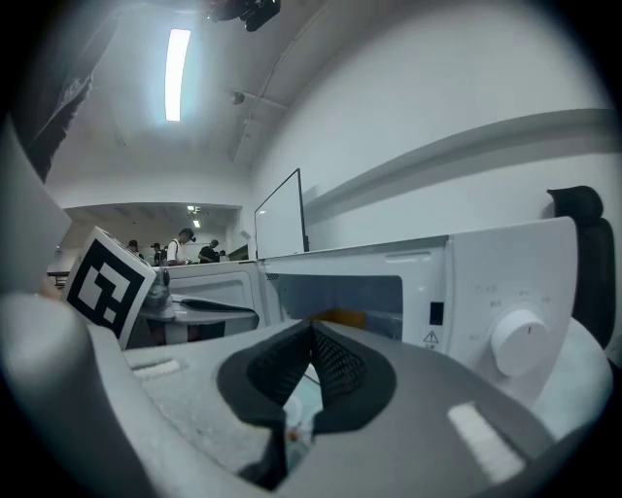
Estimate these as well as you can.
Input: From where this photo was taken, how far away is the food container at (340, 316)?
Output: Approx. 37.0cm
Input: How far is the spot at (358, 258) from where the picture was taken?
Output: Approx. 16.2cm
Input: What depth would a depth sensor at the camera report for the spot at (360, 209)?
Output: Approx. 106.7cm
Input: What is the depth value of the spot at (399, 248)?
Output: Approx. 12.9cm
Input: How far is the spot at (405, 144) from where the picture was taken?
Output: Approx. 61.8cm
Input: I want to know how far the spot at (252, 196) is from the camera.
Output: Approx. 271.7cm
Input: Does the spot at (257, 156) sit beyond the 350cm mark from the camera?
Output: No
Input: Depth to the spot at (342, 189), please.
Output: Approx. 107.4cm
